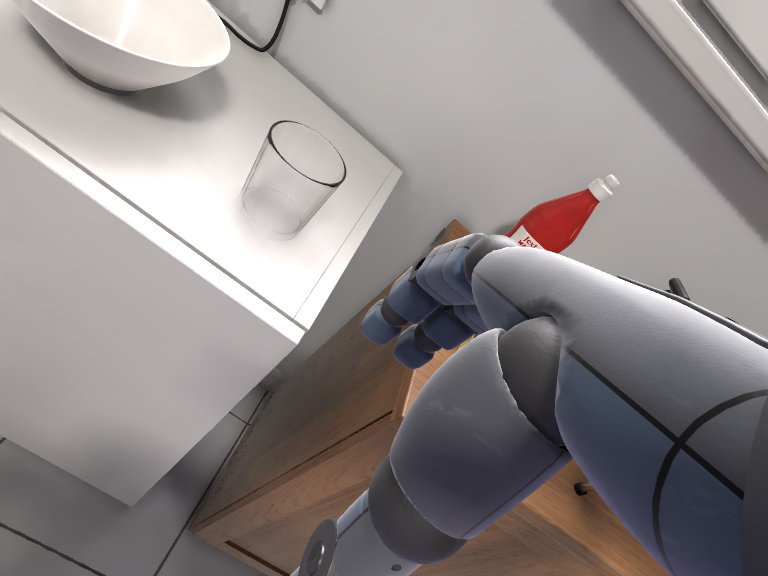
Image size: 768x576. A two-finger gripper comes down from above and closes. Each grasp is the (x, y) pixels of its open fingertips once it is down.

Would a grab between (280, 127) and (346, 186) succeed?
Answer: No

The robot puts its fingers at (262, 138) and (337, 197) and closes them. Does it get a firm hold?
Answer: Yes

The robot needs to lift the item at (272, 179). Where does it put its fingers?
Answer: [[253, 145], [334, 201]]

